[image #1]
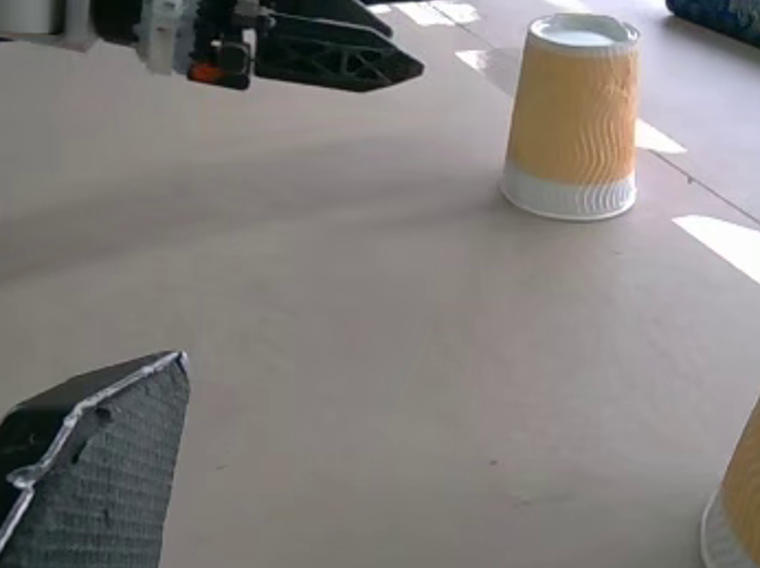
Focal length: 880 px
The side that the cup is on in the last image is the right.
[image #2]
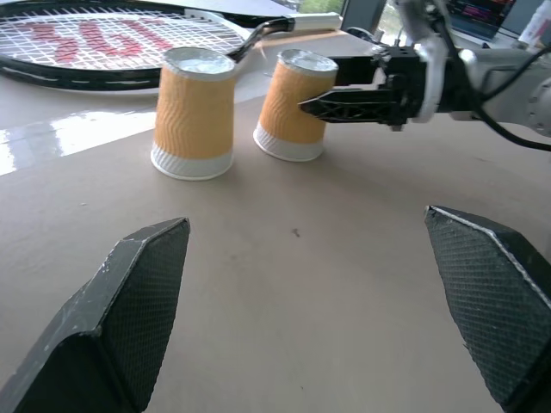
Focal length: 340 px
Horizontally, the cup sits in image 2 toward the left.
